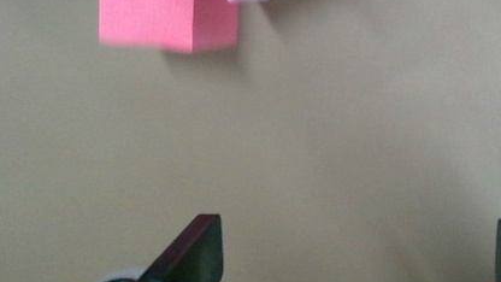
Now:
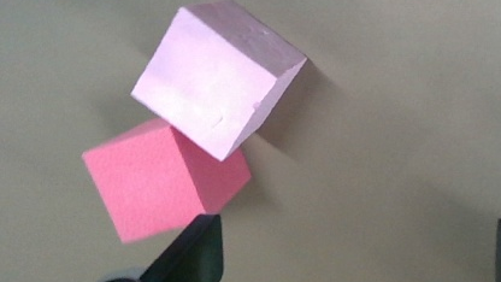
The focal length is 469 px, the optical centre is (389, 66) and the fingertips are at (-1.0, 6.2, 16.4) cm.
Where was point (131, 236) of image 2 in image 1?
[110, 38]
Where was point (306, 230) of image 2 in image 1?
[264, 111]
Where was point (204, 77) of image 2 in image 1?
out of view
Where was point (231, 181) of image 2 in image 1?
[221, 31]
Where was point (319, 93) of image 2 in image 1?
out of view
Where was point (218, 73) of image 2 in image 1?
out of view
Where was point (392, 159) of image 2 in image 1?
[373, 76]
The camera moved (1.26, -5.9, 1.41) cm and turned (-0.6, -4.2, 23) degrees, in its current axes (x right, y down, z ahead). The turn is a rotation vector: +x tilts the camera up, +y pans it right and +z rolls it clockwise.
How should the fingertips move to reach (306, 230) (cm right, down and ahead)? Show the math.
Same point in image 1: (264, 111)
Lens distortion: small
Corrected for the turn = (264, 111) rotated by (0.6, 4.2, -23) degrees = (325, 143)
Shift in y = 143 - 230 = -87 px
Pixels from centre = 143 - 66 = 77 px
Depth = (focal length * move down - pixels from centre * move ahead) / shift = (469 * (-5.9) - 77 * 1.41) / (-87) = (-2767.1 - 108.57) / (-87) = -2875.67 / (-87) = 33.1 cm
Right of the camera = (x - centre x) * depth / focal length = (306 - 389) * 33.1 / 469 = -5.9 cm
Down from the camera = (y - centre y) * depth / focal length = (230 - 66) * 33.1 / 469 = 11.6 cm
Offset = (right, down, depth) - fingertips = (-5.9, 11.6, 33.1) - (-1.0, 6.2, 16.4) = (-4.9, 5.4, 16.7) cm
Is that point where the fingertips would close? no
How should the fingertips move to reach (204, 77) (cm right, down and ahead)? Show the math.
Same point in image 1: out of view, so can't triangulate
Depth: about 24.8 cm
Right of the camera = (x - centre x) * depth / focal length = (204 - 389) * 24.8 / 469 = -9.8 cm
Down from the camera = (y - centre y) * depth / focal length = (77 - 66) * 24.8 / 469 = 0.6 cm
Offset = (right, down, depth) - fingertips = (-9.8, 0.6, 24.8) - (-1.0, 6.2, 16.4) = (-8.8, -5.6, 8.4) cm
Is that point where the fingertips would close? no
